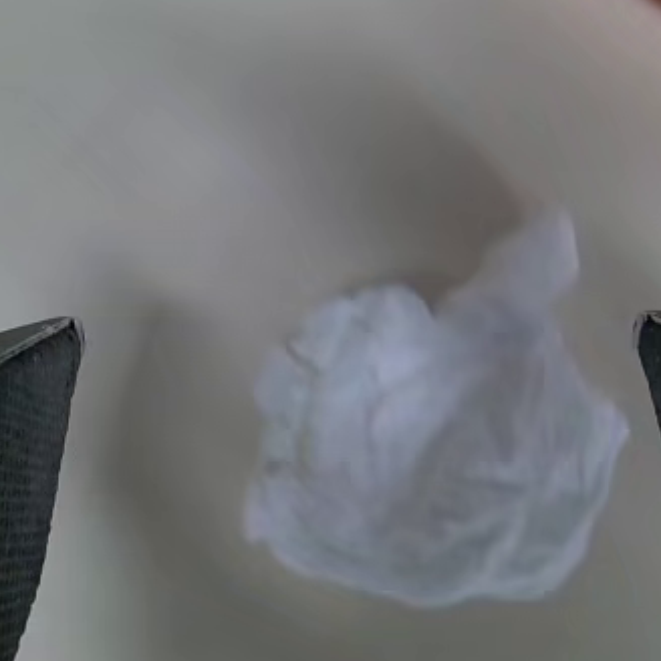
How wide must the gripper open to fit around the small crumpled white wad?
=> 5.2 cm.
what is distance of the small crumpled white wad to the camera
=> 10.8 cm.
